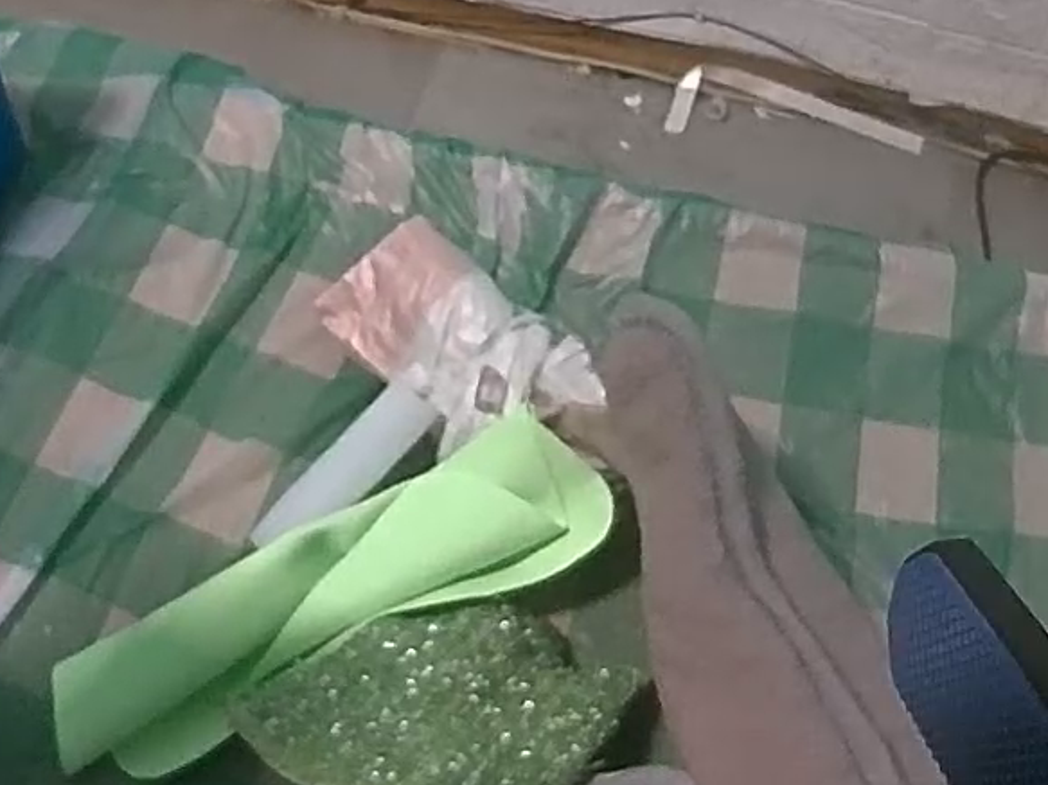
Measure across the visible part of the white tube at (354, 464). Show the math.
True size ≈ 5.7 cm
Opposite edges: (288, 531), (422, 398)
Size in pixels = √((422 - 288)² + (531 - 398)²) = 189 px
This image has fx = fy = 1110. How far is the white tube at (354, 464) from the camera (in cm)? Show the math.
Distance from the camera = focal length × true size / size in pixels = 1110 × 5.7 / 189 = 33.5 cm
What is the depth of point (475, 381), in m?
0.331
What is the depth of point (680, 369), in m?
0.259
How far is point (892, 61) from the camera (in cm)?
90.4
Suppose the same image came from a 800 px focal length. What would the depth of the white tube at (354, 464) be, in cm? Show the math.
Distance from the camera = focal length × true size / size in pixels = 800 × 5.7 / 189 = 24.1 cm
